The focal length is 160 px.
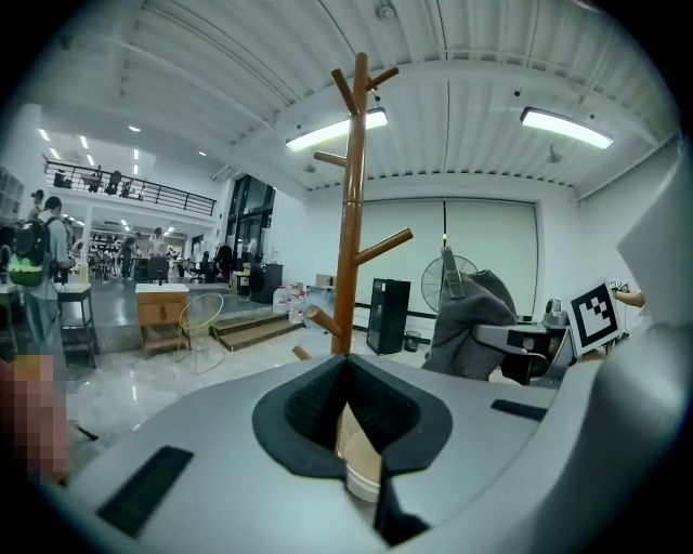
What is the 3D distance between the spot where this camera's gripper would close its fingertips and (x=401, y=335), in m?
2.591

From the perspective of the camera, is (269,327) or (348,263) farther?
(269,327)

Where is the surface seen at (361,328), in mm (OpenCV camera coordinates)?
(313, 1147, 3484)

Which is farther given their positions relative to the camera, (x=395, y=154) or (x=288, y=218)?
(x=288, y=218)

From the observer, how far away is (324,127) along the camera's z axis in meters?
1.449

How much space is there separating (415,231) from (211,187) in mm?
9309

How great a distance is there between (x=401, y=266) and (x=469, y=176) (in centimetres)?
226.3

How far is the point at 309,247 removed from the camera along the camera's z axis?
13.300ft

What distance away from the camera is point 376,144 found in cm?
213.2

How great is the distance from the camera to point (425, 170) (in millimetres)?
2613

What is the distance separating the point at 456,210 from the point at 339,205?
2525mm

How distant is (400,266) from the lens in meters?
3.282

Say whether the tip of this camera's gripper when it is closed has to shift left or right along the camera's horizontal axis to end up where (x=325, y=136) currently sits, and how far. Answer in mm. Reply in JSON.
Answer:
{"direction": "left", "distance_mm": 262}

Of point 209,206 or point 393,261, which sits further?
point 209,206

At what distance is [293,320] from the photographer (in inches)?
127.66

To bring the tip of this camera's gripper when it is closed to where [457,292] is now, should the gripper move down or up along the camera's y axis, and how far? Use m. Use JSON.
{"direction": "up", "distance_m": 0.030}

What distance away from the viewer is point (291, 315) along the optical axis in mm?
3236

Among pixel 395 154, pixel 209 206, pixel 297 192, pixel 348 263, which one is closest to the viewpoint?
pixel 348 263

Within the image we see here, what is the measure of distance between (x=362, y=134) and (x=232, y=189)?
9.499 meters

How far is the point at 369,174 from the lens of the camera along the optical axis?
303.7 centimetres

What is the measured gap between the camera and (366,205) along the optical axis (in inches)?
140.23

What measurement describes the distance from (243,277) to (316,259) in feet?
7.826

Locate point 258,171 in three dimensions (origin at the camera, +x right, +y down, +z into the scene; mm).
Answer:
(-1713, -2032, 2636)

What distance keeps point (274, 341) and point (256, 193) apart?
6.268 metres

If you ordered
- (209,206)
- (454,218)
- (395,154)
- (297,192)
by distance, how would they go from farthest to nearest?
(209,206), (297,192), (454,218), (395,154)

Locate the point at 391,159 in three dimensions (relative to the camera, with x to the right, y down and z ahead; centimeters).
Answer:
(78.0, -204.6, 246.8)

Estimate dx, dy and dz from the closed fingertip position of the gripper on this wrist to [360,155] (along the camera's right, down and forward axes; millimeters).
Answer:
(15, -263, 136)
